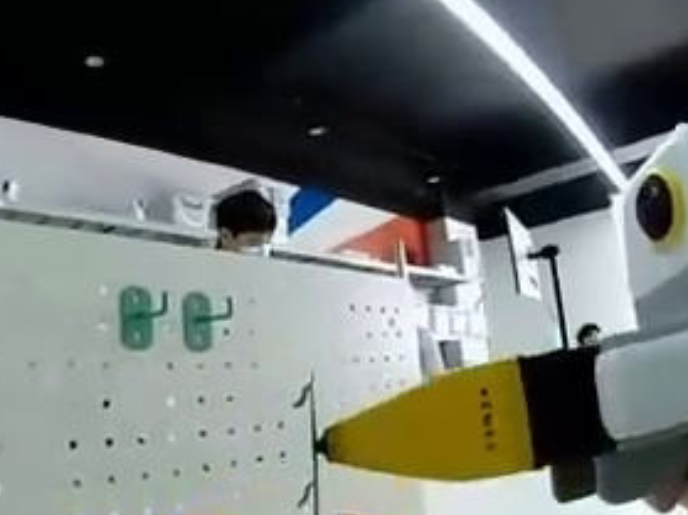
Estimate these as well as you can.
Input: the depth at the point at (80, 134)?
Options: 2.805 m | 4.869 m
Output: 2.805 m
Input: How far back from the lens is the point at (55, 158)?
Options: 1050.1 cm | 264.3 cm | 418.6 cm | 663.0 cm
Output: 264.3 cm
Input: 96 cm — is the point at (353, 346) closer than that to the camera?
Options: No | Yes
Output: Yes
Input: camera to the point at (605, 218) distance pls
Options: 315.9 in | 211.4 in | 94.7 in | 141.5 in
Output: 211.4 in
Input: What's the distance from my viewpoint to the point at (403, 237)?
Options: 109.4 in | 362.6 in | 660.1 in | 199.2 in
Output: 199.2 in
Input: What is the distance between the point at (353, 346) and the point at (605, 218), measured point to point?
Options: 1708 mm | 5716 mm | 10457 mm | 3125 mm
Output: 5716 mm
